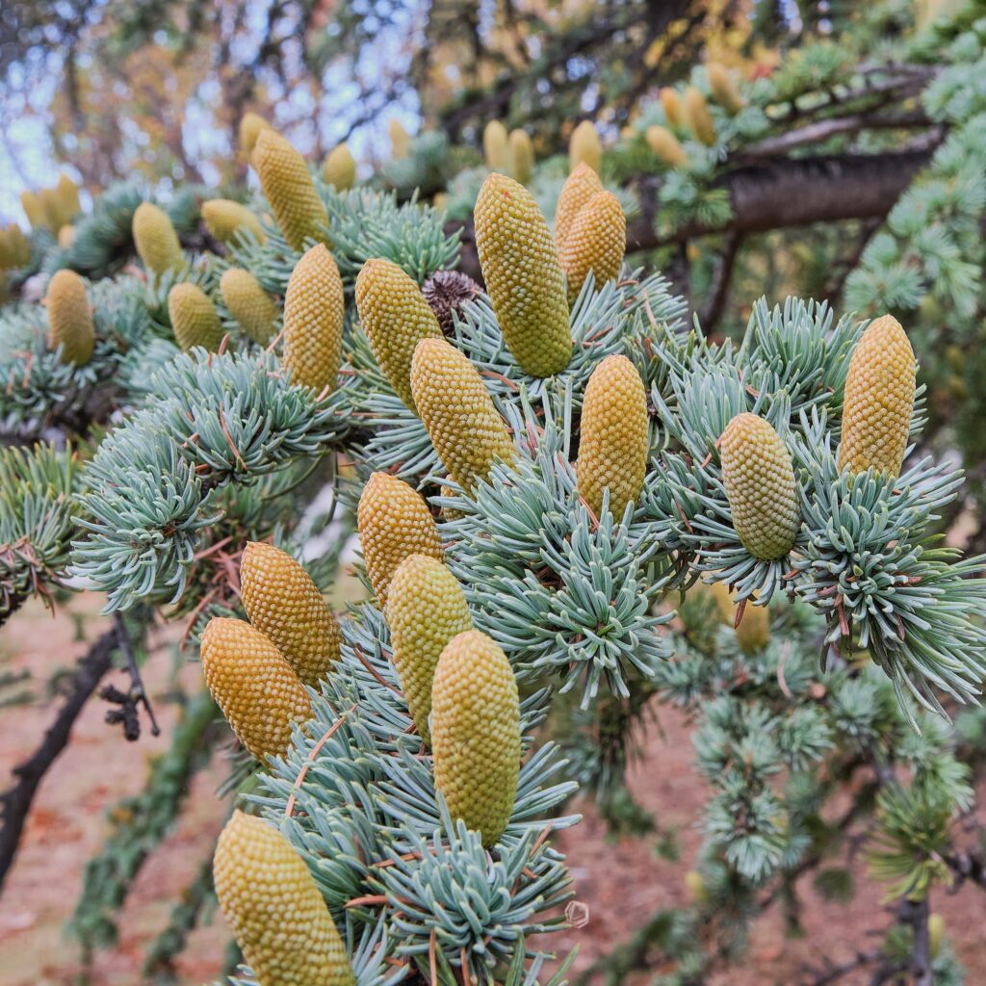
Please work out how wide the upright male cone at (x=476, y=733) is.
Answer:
19 millimetres
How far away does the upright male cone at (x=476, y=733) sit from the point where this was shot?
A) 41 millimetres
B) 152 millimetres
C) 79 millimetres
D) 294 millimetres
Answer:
D
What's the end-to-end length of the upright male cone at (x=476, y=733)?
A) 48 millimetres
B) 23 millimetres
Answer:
A
